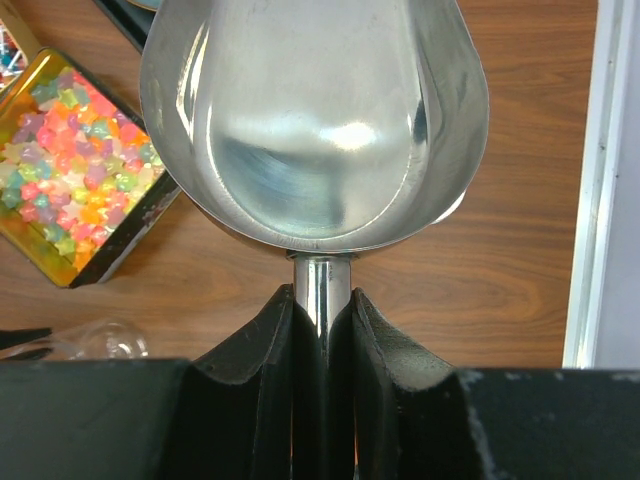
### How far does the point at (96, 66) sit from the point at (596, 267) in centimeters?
56.6 cm

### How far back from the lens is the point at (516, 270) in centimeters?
38.9 cm

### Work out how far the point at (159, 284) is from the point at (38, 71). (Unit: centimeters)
23.8 cm

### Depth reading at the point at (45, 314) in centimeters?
42.6 cm

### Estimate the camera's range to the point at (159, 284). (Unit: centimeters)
41.6 cm

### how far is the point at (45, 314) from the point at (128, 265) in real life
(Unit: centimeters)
11.0 cm

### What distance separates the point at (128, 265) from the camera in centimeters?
41.8 cm

